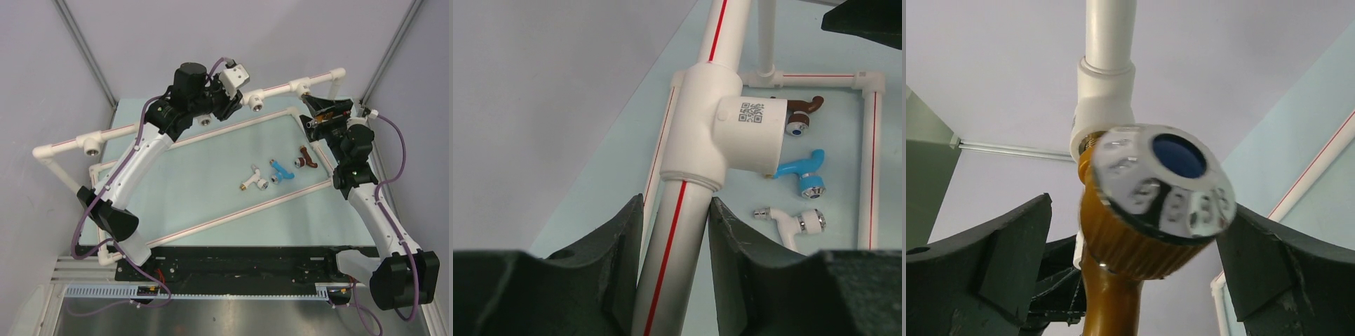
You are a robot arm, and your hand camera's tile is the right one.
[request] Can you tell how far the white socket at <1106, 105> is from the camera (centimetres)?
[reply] 15.6 centimetres
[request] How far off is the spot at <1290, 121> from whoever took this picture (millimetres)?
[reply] 585 millimetres
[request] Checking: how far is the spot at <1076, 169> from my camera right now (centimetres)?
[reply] 101.2 centimetres
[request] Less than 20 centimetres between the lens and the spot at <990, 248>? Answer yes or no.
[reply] yes
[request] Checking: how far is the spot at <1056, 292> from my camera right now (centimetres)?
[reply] 30.7 centimetres
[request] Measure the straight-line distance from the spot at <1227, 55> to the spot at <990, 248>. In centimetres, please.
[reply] 57.5 centimetres
